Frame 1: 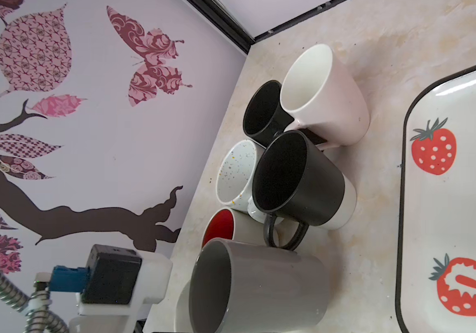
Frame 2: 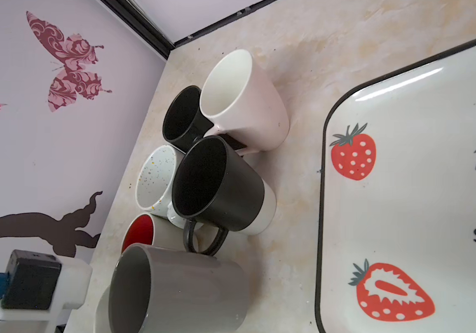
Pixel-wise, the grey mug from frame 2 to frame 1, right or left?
right
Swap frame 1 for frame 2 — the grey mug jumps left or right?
left
